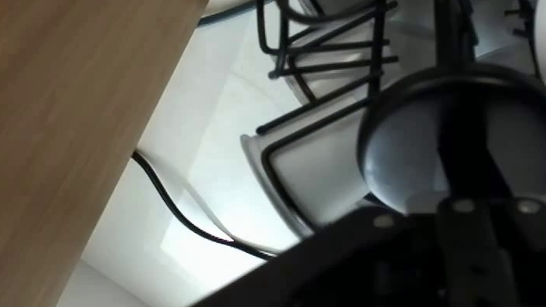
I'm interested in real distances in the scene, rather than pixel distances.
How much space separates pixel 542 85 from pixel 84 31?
18.1 centimetres

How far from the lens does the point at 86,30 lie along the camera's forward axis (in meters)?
0.247

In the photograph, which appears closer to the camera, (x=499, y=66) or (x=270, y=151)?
(x=499, y=66)

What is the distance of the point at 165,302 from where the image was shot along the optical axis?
0.979 m

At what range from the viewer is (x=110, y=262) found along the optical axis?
3.027 feet

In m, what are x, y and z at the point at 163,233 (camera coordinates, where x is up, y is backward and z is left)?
(-0.111, -0.838, 0.150)

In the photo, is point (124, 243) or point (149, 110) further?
point (124, 243)

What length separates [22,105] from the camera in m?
0.207

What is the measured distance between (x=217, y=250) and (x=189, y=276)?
9.7 centimetres

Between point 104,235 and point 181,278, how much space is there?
0.440 feet

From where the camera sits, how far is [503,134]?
162 millimetres

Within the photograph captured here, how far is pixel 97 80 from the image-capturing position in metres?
0.273

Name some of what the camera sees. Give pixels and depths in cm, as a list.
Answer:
- round top cap (400,154): 17.6 cm

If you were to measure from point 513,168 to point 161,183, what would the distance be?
24.59 inches

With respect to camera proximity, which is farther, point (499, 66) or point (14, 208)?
point (14, 208)

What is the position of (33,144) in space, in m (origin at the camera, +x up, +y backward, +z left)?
(0.004, -0.223, 0.086)

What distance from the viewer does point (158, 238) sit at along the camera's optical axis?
0.851 meters

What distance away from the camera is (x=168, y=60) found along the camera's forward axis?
0.398m
